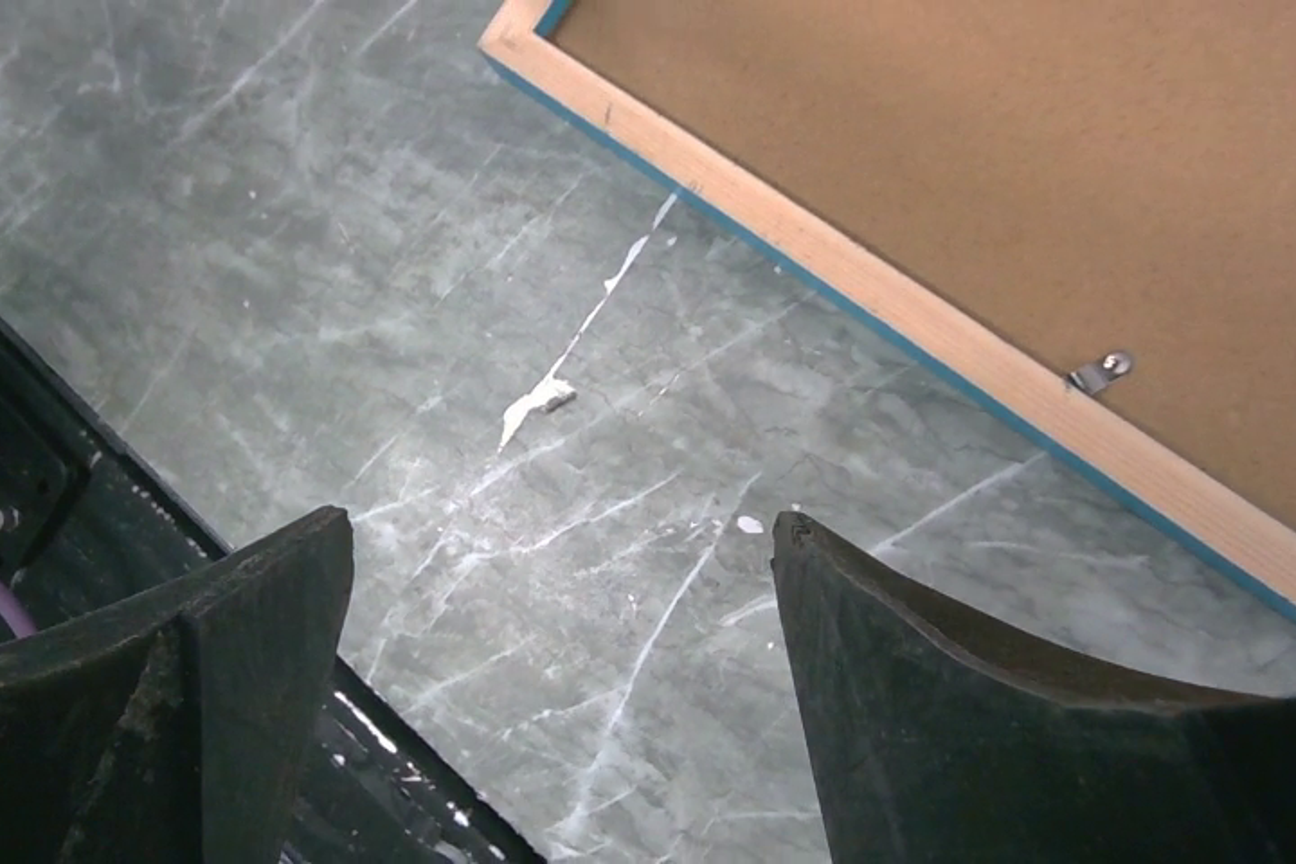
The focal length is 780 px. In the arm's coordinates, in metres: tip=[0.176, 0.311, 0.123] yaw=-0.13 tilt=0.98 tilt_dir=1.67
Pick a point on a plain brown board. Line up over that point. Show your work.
Plain brown board: at (1071, 153)
Going straight down, the gripper lands at: (685, 511)
Error right in the image ≈ 0.114 m
Error up in the image ≈ 0.102 m
Image right, in the arm's axes = (cos(yaw), sin(yaw)) = (cos(-0.13), sin(-0.13)) = (0.992, -0.130)
Image up, in the arm's axes = (-sin(yaw), cos(yaw)) = (0.130, 0.992)
Move = error right × image right + error up × image up = 0.114 × (0.992, -0.130) + 0.102 × (0.130, 0.992) = (0.126, 0.086) m
Goal = tip + move = (0.176, 0.311) + (0.126, 0.086) = (0.302, 0.397) m
Length of the move = √(0.126² + 0.086²) = 0.153 m
Lined up before moving (within 0.02 m)? 0.153 ≥ 0.02, so no
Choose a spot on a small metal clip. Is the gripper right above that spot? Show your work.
Small metal clip: at (1098, 373)
Going straight down, the gripper lands at: (685, 511)
Error right in the image ≈ 0.118 m
Error up in the image ≈ 0.039 m
Image right, in the arm's axes = (cos(yaw), sin(yaw)) = (cos(-0.13), sin(-0.13)) = (0.992, -0.130)
Image up, in the arm's axes = (-sin(yaw), cos(yaw)) = (0.130, 0.992)
Move = error right × image right + error up × image up = 0.118 × (0.992, -0.130) + 0.039 × (0.130, 0.992) = (0.122, 0.023) m
Goal = tip + move = (0.176, 0.311) + (0.122, 0.023) = (0.298, 0.334) m
Length of the move = √(0.122² + 0.023²) = 0.124 m
Lined up (within 0.02 m)? 0.124 ≥ 0.02, so no
